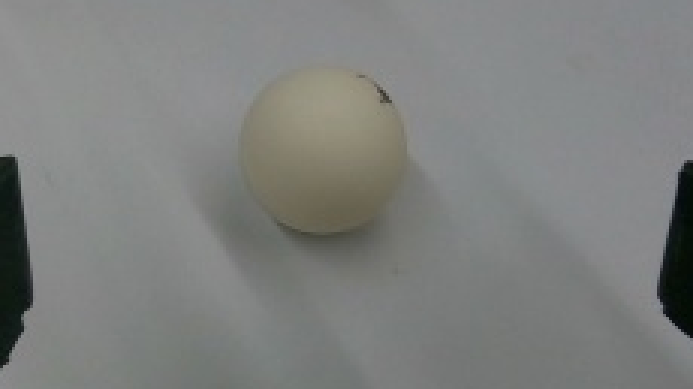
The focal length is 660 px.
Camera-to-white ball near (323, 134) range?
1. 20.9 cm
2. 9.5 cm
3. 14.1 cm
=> 3
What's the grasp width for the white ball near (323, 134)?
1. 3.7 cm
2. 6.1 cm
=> 1
